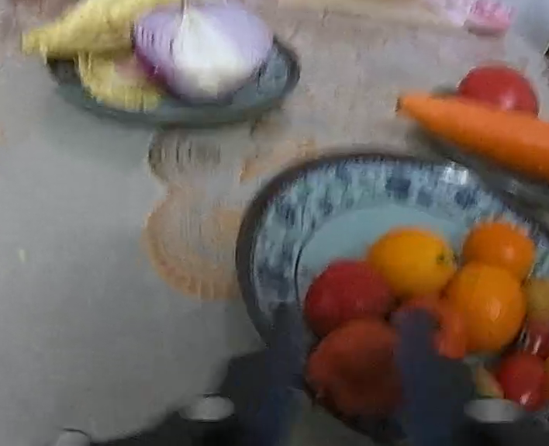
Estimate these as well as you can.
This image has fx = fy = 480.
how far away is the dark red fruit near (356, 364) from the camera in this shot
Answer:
13.5 cm
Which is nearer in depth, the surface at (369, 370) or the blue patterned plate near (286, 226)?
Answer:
the surface at (369, 370)
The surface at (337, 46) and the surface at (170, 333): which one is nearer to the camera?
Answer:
the surface at (170, 333)
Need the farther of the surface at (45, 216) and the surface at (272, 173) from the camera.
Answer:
the surface at (272, 173)
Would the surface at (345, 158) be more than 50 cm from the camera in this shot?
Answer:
no
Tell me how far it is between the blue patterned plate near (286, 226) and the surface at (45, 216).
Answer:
11.2 cm
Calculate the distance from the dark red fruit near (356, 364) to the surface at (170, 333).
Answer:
7.3 cm
